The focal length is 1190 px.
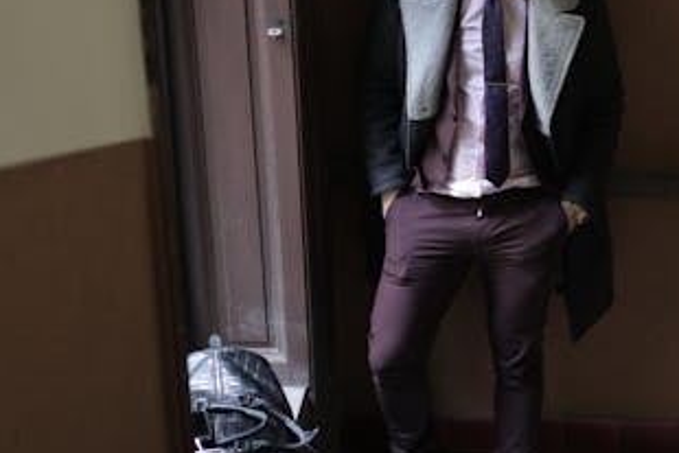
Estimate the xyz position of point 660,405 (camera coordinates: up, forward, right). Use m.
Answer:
(-0.45, 3.05, 0.82)

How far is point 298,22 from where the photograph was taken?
8.21 feet

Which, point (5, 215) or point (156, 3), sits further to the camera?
point (156, 3)

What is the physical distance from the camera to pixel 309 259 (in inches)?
105

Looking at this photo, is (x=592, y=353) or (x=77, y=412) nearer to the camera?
(x=77, y=412)

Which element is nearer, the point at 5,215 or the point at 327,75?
the point at 5,215

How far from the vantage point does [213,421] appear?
238cm

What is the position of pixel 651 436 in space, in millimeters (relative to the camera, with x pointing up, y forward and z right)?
(-531, 3063, 795)

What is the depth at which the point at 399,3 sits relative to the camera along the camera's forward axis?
8.24 feet

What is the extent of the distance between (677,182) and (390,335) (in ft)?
2.56

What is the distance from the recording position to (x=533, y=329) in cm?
263

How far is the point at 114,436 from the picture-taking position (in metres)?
1.57

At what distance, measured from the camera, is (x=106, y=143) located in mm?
1458

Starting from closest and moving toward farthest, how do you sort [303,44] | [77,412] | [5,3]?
[5,3] < [77,412] < [303,44]

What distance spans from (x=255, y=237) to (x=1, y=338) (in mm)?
1396

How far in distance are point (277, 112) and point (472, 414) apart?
103 cm

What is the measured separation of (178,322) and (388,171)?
3.21 feet

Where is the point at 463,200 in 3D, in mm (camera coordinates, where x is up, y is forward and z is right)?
(57, 2518, 263)

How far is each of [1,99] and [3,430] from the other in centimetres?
35

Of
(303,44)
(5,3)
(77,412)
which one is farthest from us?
(303,44)

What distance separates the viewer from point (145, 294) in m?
1.61

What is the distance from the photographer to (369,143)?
2.61 m

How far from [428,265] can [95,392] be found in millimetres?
1181
